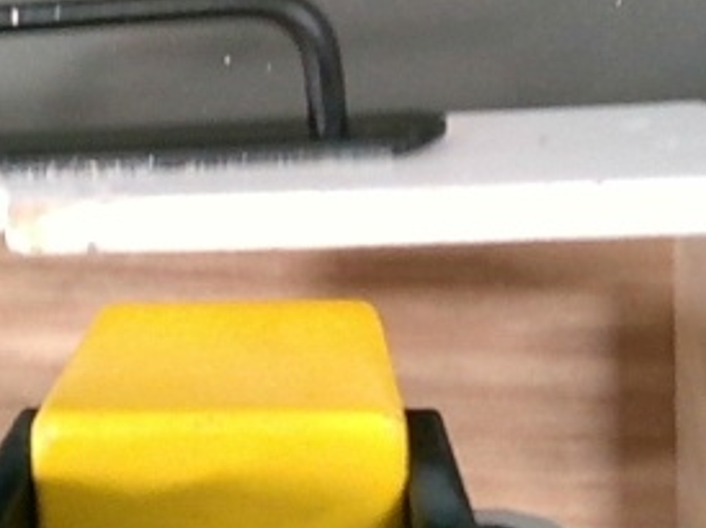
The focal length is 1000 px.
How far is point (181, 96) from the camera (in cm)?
35.6
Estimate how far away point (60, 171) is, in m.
0.197
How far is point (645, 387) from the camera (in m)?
0.237
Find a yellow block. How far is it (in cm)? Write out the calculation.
Location: (220, 441)
Endpoints: (39, 518), (403, 518)
Size in the image = 403 - 39 = 364 px
True size: about 4.8 cm
Distance = focal length * true size / size in the image = 1000 * 4.8 / 364 = 13.2 cm
